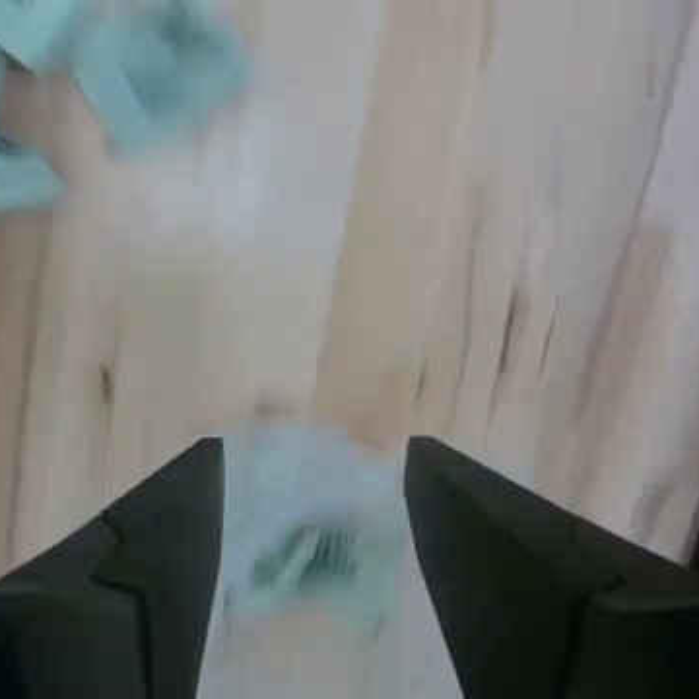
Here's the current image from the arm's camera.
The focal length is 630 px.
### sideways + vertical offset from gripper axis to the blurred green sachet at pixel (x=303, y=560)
right: 7 millimeters; down: 103 millimeters

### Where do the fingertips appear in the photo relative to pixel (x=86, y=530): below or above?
above

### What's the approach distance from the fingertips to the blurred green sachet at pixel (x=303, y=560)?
103 millimeters

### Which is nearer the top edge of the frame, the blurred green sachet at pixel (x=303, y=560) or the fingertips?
the fingertips

